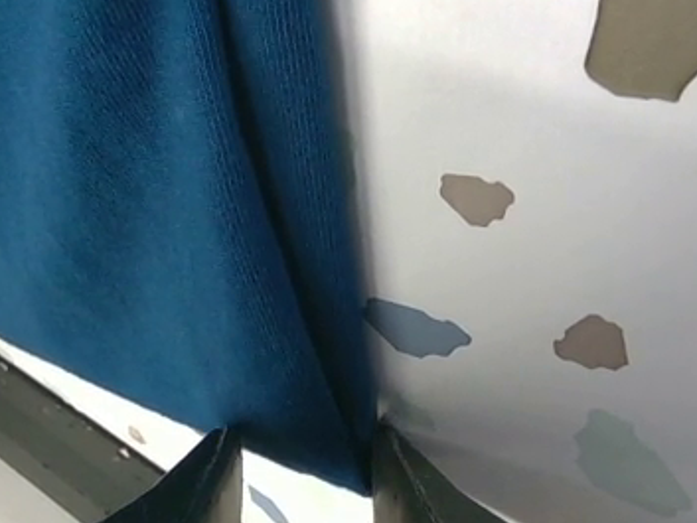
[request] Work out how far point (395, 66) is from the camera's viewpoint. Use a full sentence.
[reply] From the viewpoint of this photo, point (395, 66) is 9.5 centimeters away.
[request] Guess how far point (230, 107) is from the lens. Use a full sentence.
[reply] From the viewpoint of this photo, point (230, 107) is 10.4 centimeters away.
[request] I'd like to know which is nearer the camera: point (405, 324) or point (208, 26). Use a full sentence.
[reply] Comparing point (405, 324) with point (208, 26), the nearer to the camera is point (208, 26).
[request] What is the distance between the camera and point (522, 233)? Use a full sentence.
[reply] The range from the camera to point (522, 233) is 9.8 centimeters.
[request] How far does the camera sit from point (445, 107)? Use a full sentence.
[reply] Seen from the camera, point (445, 107) lies at a depth of 9.4 centimeters.
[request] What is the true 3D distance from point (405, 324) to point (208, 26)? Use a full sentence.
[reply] Between point (405, 324) and point (208, 26), the distance is 5.3 centimeters.
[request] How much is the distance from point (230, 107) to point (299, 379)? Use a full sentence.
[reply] distance from point (230, 107) to point (299, 379) is roughly 4.9 centimeters
